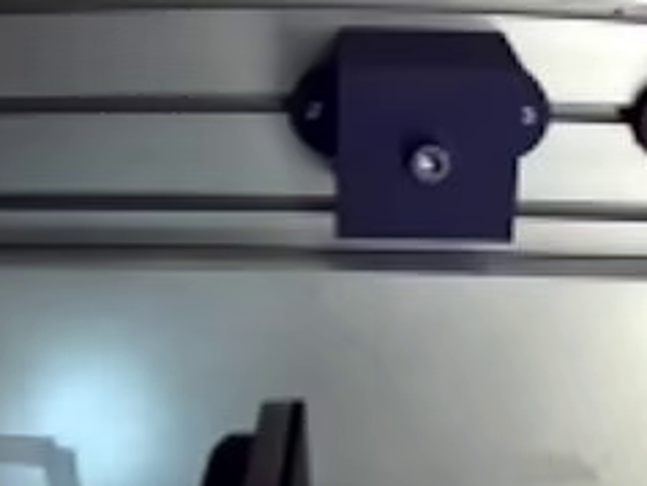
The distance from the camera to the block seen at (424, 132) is 0.418 m.
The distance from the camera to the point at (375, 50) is 0.430 m.
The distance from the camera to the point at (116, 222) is 0.516 m.
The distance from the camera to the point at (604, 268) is 0.507 m.
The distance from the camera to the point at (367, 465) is 0.555 m.
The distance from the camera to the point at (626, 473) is 0.549 m.
